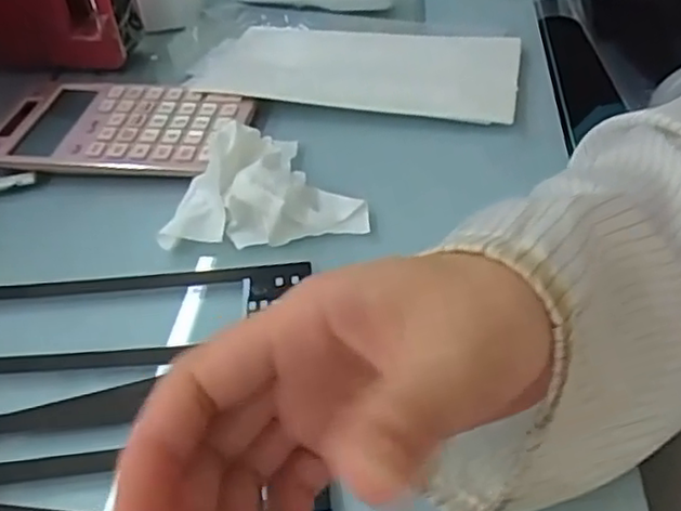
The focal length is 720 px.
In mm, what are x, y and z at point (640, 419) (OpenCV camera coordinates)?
(109, 60, 260)

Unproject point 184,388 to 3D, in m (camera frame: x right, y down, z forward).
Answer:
(-0.042, 0.036, 0.193)

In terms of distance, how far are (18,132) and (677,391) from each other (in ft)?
1.46

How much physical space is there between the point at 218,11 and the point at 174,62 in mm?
96

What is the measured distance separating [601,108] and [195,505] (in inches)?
42.06

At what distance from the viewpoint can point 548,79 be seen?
1.773ft

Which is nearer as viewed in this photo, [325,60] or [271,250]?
[271,250]

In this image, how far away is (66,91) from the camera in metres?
0.55

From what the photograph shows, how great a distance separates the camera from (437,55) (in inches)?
21.96

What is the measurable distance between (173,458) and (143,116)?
0.36m

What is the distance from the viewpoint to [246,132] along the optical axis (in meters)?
0.42

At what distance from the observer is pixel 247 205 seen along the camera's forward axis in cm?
40.7

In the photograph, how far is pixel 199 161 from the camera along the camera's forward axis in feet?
1.51

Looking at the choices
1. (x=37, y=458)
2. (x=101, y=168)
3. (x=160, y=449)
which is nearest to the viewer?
(x=160, y=449)

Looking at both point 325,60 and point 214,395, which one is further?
point 325,60

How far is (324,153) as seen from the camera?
1.609 ft

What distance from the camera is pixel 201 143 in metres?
0.47

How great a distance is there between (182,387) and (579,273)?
0.384ft

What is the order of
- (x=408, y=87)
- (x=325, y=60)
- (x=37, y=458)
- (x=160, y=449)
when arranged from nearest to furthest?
(x=160, y=449) < (x=37, y=458) < (x=408, y=87) < (x=325, y=60)

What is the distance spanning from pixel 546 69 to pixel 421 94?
114 millimetres

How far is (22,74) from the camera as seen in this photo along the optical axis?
0.62 m

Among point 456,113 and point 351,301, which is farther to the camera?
point 456,113

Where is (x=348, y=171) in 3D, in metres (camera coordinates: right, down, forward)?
(0.005, -0.058, 0.493)
